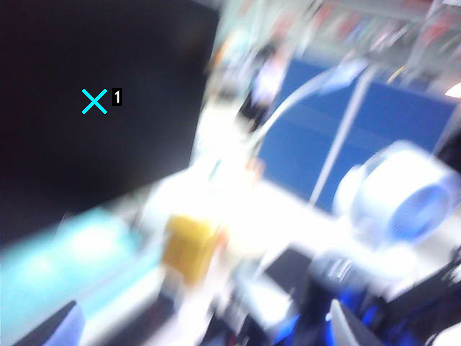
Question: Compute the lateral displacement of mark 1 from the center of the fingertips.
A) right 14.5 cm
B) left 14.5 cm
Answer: B

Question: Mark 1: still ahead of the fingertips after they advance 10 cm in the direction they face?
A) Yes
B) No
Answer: A

